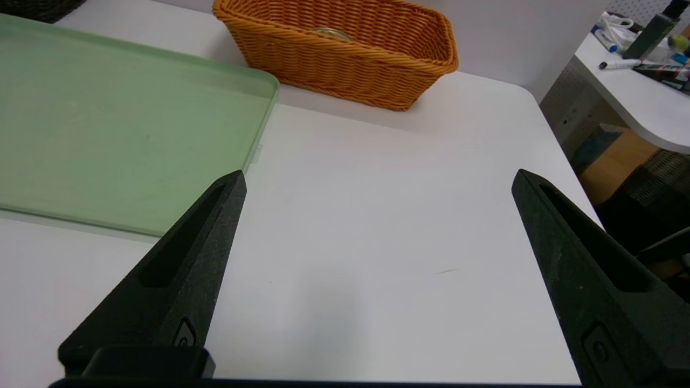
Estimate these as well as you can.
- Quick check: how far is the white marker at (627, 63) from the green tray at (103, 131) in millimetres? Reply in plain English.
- Just about 981 millimeters.
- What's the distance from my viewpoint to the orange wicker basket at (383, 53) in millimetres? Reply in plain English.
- Roughly 383 millimeters from the viewpoint.
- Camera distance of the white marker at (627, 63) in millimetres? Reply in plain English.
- The white marker at (627, 63) sits about 762 millimeters away.
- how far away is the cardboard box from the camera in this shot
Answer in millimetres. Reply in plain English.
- It's 1769 millimeters away.
